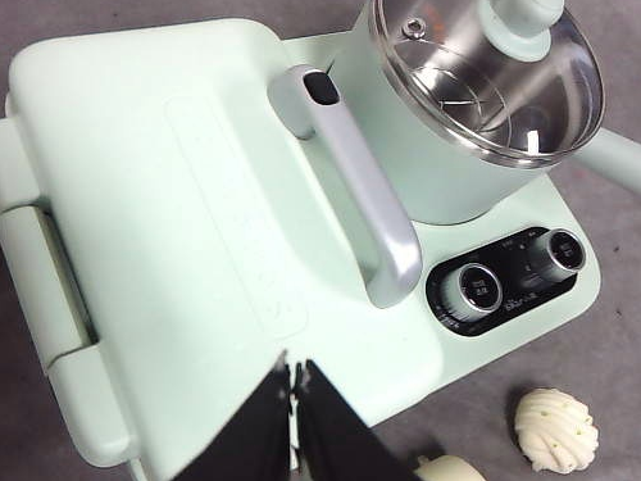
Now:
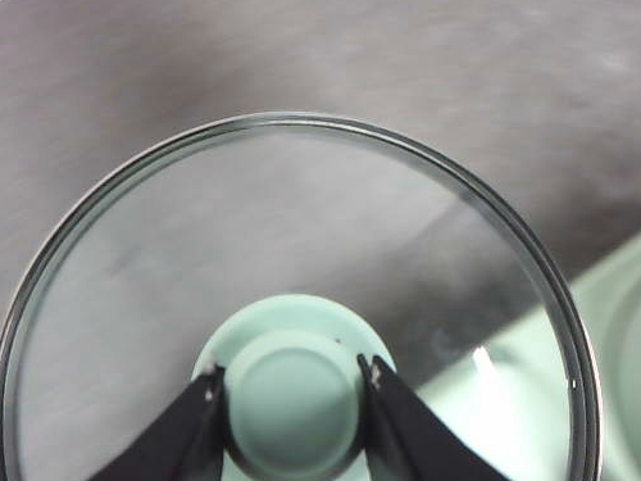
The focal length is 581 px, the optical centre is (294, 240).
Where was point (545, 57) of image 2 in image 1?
out of view
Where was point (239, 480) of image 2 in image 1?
moved
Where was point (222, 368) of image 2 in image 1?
on the gripper
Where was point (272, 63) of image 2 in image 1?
out of view
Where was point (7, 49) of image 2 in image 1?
out of view
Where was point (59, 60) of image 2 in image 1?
out of view
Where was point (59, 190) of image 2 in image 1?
out of view
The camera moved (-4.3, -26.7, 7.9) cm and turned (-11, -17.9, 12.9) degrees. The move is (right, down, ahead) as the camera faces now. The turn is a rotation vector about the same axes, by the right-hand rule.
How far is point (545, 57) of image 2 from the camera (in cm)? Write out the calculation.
Match in image 1: out of view, so can't triangulate
Depth by eye ≈ 39.0 cm
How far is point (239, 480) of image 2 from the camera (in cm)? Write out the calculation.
Match in image 1: it moved, so can't triangulate
Depth by eye ≈ 11.0 cm
